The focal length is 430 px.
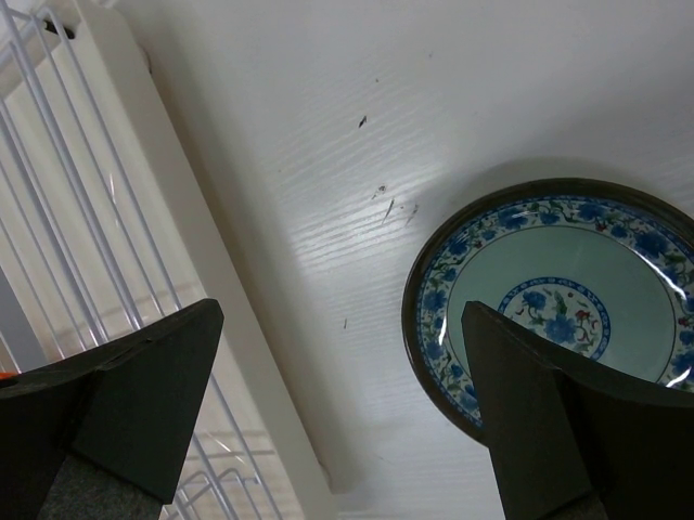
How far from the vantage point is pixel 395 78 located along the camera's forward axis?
0.218 m

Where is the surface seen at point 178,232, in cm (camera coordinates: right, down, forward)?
(-10.0, -1.4, 23.8)

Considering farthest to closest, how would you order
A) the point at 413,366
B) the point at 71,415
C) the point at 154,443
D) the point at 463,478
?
1. the point at 463,478
2. the point at 413,366
3. the point at 154,443
4. the point at 71,415

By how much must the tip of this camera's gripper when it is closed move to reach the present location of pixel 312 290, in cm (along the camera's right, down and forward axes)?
(-2.2, 0.3, 12.2)

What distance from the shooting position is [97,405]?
0.080 metres

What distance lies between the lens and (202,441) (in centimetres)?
32.5

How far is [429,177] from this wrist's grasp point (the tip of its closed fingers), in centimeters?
10.6

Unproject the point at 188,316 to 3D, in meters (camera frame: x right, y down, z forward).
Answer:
(-0.049, 0.017, 0.124)

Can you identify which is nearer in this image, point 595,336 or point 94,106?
point 595,336

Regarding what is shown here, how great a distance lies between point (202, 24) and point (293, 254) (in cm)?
15.0

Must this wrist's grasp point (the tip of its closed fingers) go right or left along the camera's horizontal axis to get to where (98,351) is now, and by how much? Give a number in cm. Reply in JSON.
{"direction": "left", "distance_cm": 5.3}

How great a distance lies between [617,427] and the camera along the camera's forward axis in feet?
0.200

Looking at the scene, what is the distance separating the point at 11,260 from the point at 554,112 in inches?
16.88

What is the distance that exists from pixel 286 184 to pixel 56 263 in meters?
0.222

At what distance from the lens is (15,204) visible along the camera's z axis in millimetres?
339

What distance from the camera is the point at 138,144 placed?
232 mm

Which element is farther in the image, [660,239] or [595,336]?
[595,336]

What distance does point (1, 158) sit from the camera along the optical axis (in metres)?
0.329

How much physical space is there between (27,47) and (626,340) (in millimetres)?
399

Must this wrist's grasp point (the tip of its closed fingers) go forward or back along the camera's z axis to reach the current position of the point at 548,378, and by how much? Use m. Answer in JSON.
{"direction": "back", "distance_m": 0.066}

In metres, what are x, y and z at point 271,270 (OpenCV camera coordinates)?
(-0.056, 0.009, 0.280)

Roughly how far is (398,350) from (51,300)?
0.301m

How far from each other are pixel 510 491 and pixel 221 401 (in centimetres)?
24.4

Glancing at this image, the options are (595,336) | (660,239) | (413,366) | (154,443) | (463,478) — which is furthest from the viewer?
(463,478)

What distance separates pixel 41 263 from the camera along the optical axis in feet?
1.141

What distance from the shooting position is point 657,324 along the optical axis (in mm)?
195
